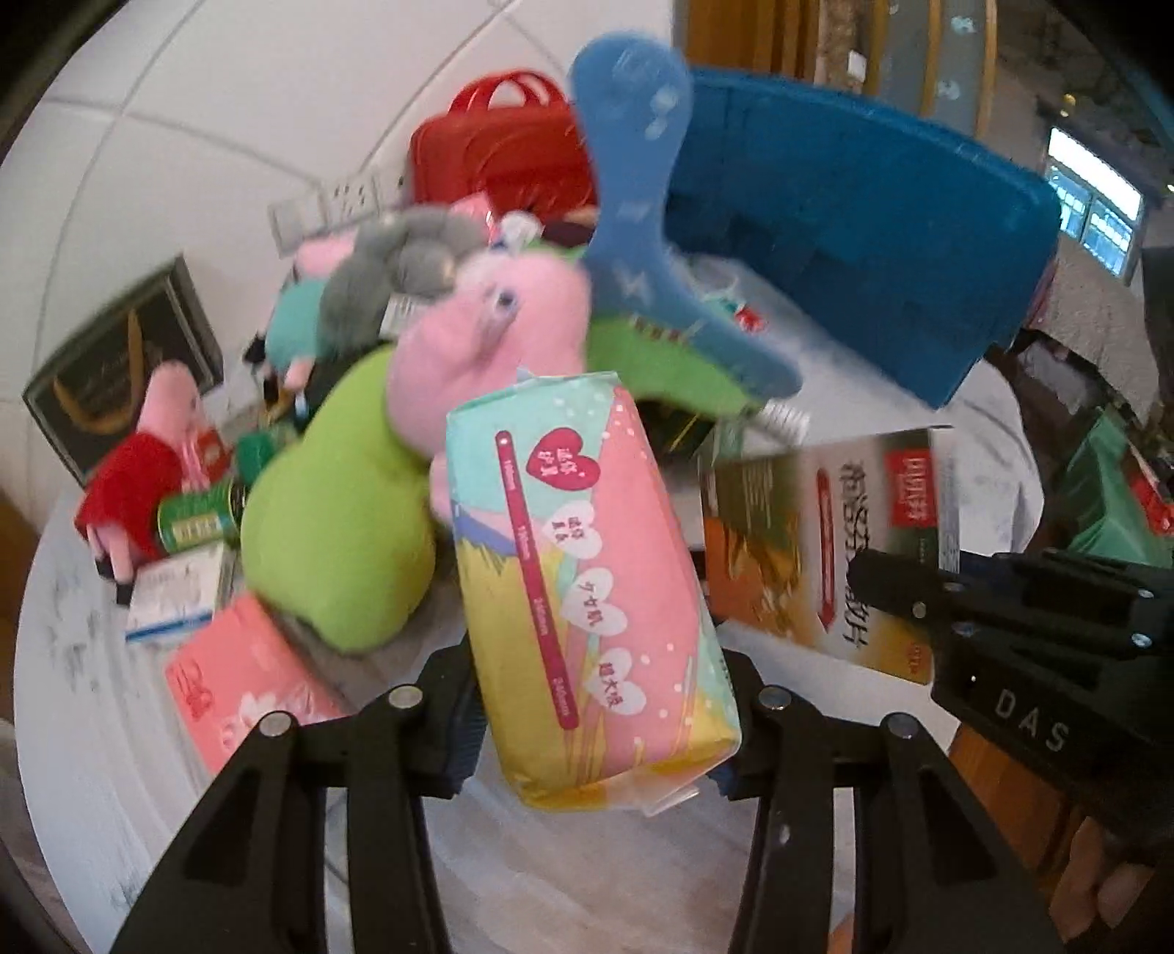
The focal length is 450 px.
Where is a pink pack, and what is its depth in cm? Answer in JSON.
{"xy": [243, 683], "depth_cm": 17.3}
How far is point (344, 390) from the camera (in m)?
0.233
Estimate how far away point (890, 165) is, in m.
0.256
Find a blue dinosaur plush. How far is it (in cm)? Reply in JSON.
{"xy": [646, 221], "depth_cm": 18.9}
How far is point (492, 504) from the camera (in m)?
0.088
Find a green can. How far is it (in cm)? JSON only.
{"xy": [199, 522], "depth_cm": 24.8}
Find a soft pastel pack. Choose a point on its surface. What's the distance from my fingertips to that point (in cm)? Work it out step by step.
Where the fingertips would meet: pixel (585, 614), depth ≈ 13.1 cm
Soft pastel pack: pixel (588, 588), depth ≈ 8.0 cm
Ahead = object depth - fingertip depth = 8.0 - 13.1 = -5.1 cm
Right of the fingertips ≈ 0.1 cm
Down from the fingertips ≈ -1.8 cm
Straight-line distance = √(ahead² + right² + down²) = √((-5.1)² + 0.1² + (-1.8)²) = 5.4 cm
